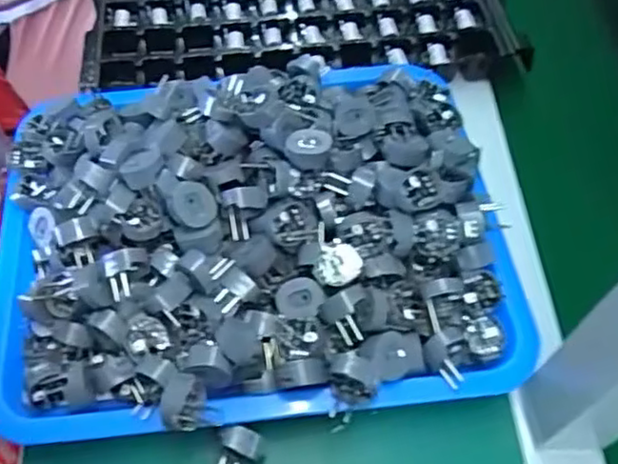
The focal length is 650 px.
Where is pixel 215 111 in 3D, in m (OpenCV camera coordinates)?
(-0.061, -0.079, 0.421)

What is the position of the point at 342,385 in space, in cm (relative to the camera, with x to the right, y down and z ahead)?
(1.8, 8.6, 37.7)

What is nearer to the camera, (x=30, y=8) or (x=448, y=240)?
(x=448, y=240)

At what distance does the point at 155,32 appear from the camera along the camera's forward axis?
549 millimetres

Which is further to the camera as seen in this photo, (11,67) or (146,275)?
(11,67)

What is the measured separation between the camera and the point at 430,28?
54.9 centimetres

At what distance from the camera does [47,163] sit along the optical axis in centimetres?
45.2

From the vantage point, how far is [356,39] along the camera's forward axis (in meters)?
0.541

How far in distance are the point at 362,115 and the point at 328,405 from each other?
0.191 m

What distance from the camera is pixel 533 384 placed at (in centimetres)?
39.7

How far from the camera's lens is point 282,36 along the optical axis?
546 mm

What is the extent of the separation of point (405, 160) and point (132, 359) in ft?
0.698

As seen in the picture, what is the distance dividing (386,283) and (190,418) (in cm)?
13.8

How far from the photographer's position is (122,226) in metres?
0.403

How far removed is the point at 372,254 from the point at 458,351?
7.5 centimetres

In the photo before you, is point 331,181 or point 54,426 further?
point 331,181

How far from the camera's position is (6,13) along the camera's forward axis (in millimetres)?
796

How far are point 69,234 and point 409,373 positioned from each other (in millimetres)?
222

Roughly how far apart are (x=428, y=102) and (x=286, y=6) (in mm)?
172

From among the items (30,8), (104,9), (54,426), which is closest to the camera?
(54,426)

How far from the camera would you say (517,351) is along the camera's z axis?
1.297 ft

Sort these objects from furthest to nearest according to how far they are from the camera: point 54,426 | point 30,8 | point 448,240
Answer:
point 30,8 → point 448,240 → point 54,426

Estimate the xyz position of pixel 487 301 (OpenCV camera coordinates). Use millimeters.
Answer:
(108, 42, 413)
